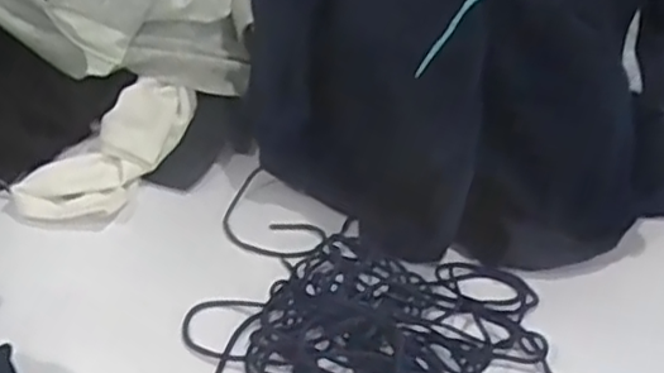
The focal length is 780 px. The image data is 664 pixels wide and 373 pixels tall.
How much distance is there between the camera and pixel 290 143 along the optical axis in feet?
2.739

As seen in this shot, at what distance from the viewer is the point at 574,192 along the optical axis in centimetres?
78.7

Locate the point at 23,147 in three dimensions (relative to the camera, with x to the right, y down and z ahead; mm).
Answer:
(-323, -41, 807)

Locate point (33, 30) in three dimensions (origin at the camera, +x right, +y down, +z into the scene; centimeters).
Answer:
(-31.9, -16.6, 82.5)

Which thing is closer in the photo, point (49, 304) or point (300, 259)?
point (49, 304)

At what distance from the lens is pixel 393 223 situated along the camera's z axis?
854 millimetres

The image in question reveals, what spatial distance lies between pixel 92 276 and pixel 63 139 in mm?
206

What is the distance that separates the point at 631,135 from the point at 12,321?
605 millimetres

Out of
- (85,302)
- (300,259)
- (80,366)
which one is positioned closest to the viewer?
(80,366)

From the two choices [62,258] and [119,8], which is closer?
[62,258]

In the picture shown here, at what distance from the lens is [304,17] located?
0.900 meters

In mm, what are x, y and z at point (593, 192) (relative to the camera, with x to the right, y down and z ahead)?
(262, 6, 787)

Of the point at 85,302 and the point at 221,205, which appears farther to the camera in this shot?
the point at 221,205

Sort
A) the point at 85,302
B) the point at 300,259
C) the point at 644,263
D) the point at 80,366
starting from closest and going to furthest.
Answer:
1. the point at 80,366
2. the point at 85,302
3. the point at 300,259
4. the point at 644,263

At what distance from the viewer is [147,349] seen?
0.645m

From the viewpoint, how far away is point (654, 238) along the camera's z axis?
0.845 meters

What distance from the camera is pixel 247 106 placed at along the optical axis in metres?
0.882

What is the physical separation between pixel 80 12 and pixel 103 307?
32.9cm

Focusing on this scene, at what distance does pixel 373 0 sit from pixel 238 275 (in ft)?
1.160

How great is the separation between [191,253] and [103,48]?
241 millimetres

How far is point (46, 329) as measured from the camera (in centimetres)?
64.5

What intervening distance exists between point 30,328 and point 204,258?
174 mm

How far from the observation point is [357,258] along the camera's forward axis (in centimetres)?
74.1
